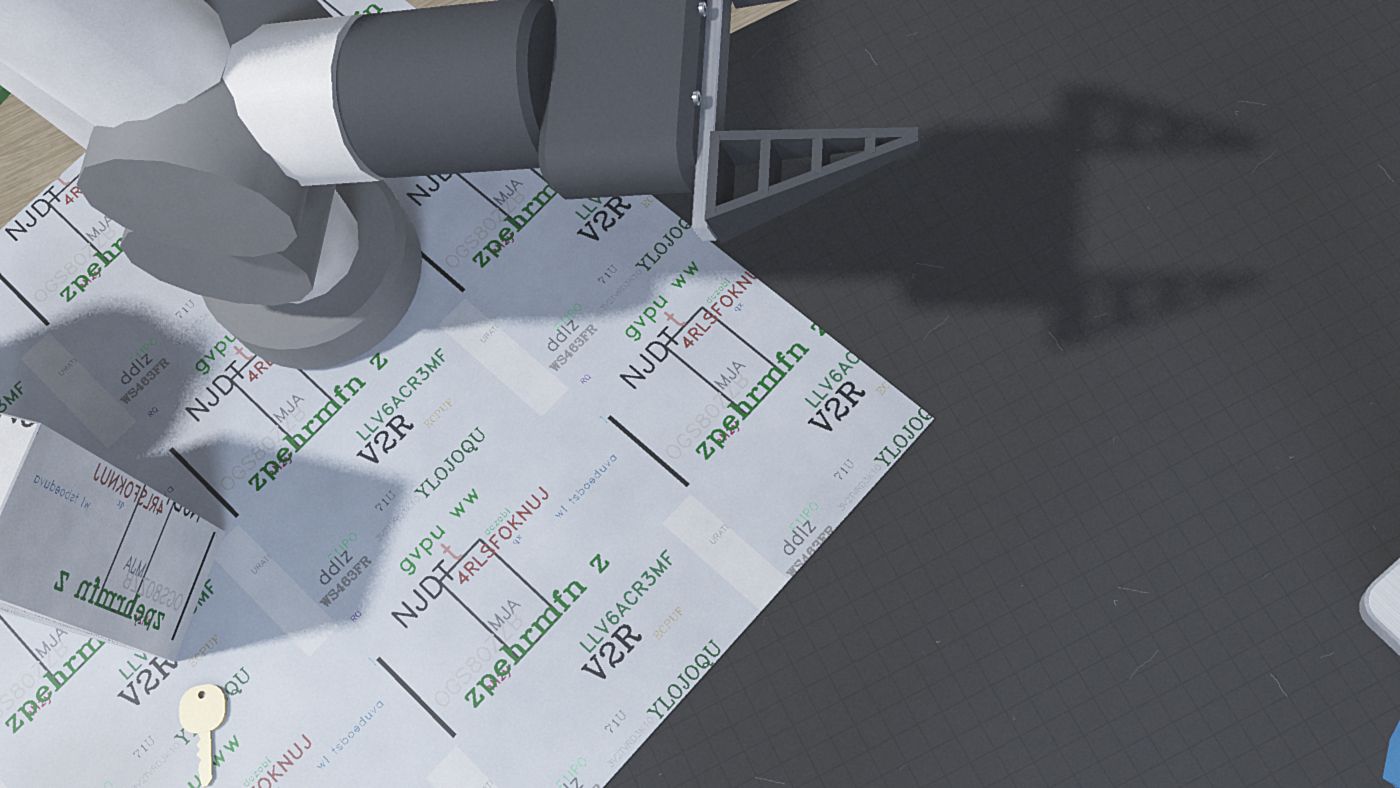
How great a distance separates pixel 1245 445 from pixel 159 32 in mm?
487

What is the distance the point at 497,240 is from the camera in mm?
726

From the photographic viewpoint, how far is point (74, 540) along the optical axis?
57.1 centimetres

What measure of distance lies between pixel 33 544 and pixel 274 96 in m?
0.196

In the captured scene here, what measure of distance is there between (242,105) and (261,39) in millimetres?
26

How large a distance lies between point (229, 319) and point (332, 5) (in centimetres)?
20.6

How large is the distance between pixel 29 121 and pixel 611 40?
5.488 ft

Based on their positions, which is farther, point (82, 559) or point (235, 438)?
point (235, 438)

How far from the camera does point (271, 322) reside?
0.685 metres

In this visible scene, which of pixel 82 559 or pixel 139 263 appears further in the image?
pixel 139 263

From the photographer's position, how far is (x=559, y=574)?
0.663 m

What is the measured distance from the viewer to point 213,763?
2.134 feet

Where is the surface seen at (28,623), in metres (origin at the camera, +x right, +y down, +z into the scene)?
(-0.322, 0.110, 0.684)

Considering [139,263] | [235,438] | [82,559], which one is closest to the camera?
[82,559]

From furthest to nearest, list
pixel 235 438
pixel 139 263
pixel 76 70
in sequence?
pixel 235 438, pixel 139 263, pixel 76 70

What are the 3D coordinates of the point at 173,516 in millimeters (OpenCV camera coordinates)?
(-236, 55, 639)

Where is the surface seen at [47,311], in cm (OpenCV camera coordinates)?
(-34.0, -4.3, 74.1)

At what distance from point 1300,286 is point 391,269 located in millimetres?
433

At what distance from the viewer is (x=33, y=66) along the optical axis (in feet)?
1.591

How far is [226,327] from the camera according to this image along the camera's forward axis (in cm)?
69.0

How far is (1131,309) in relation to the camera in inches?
26.70

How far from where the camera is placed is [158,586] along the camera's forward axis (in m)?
0.640

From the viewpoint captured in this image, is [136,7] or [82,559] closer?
[136,7]
